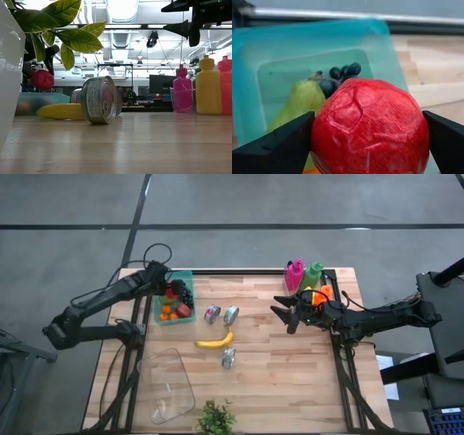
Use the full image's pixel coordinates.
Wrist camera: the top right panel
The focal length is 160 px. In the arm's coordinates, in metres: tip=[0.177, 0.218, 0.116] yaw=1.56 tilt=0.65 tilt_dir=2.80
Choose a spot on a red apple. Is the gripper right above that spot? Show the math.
Red apple: at (371, 129)
Where the gripper would land: (369, 117)
Gap right in the picture ≈ -0.010 m
Gap up in the picture ≈ -0.009 m
Picture right, in the arm's axes = (cos(yaw), sin(yaw)) = (cos(1.56), sin(1.56)) = (0.011, 1.000)
Picture up, in the arm's axes = (-sin(yaw), cos(yaw)) = (-1.000, 0.011)
Move = gap right * picture right + gap up * picture up = -0.010 * (0.011, 1.000) + (-0.009) * (-1.000, 0.011) = (0.009, -0.010) m
New position = tip + move = (0.177, 0.218) + (0.009, -0.010) = (0.186, 0.208) m
Length of the move = sqrt(0.009^2 + (-0.010)^2) = 0.013 m
Lined up (within 0.02 m)? 0.013 < 0.02, so yes
